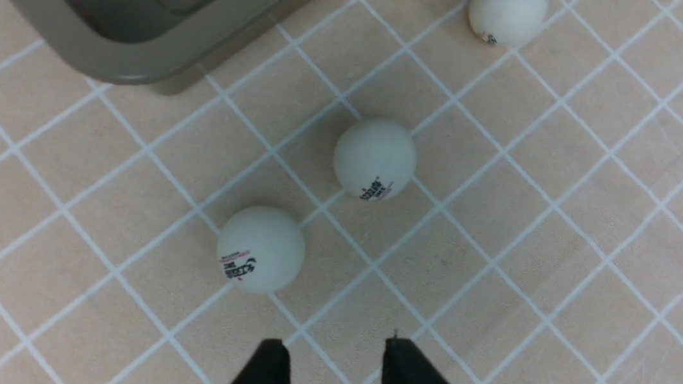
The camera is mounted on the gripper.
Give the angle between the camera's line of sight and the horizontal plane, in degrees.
70
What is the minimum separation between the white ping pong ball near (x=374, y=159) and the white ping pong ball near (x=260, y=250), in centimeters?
3.0
